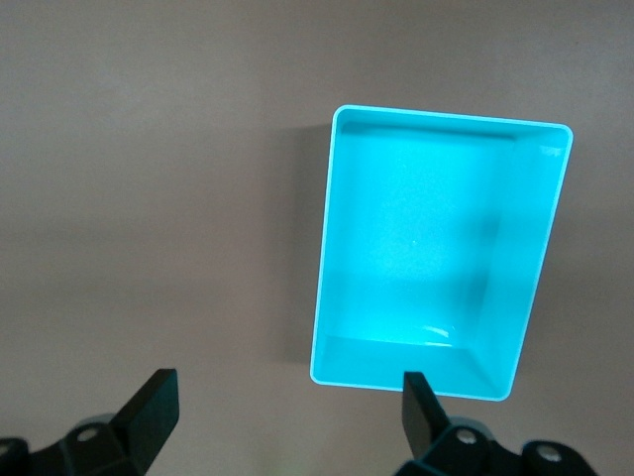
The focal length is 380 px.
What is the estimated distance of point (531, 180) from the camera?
39.4 centimetres

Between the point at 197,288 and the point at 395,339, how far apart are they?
0.869 feet

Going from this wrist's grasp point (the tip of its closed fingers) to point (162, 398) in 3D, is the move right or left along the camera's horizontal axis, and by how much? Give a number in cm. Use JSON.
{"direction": "left", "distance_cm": 4.5}

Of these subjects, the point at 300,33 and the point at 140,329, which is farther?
the point at 140,329

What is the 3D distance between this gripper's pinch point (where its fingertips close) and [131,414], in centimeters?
6.7

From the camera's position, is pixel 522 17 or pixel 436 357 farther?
pixel 436 357

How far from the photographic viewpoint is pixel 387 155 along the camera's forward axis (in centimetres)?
43.6

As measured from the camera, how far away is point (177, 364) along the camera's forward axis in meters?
0.517

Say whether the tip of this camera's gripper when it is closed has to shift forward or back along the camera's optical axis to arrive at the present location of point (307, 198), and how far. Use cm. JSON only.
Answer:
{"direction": "forward", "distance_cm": 28.4}

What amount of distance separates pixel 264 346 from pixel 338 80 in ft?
1.109

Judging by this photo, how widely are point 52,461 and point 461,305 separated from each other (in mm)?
463

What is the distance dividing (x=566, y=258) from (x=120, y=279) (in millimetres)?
556

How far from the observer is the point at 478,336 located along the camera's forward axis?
19.06 inches

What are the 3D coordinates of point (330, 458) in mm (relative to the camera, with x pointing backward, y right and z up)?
(-550, 16, -316)

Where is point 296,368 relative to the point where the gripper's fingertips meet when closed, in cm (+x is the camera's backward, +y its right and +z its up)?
(-34.9, -2.0, -11.3)

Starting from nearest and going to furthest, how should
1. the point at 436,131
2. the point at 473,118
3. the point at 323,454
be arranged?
the point at 473,118 < the point at 436,131 < the point at 323,454

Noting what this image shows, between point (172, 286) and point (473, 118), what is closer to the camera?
point (473, 118)

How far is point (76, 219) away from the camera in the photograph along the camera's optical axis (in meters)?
0.468

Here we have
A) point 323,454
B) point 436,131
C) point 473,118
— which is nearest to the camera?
point 473,118

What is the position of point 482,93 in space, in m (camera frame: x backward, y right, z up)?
(-0.414, 0.178, 0.159)

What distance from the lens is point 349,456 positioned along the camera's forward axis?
54.8 cm

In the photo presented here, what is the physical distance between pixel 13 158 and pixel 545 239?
1.946 ft

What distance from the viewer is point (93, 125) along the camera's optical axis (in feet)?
1.429

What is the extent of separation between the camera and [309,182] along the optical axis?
1.451ft

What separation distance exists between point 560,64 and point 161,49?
42.6 cm

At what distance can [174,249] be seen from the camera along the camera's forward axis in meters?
0.472

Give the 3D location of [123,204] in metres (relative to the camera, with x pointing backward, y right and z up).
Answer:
(-0.460, -0.237, 0.042)
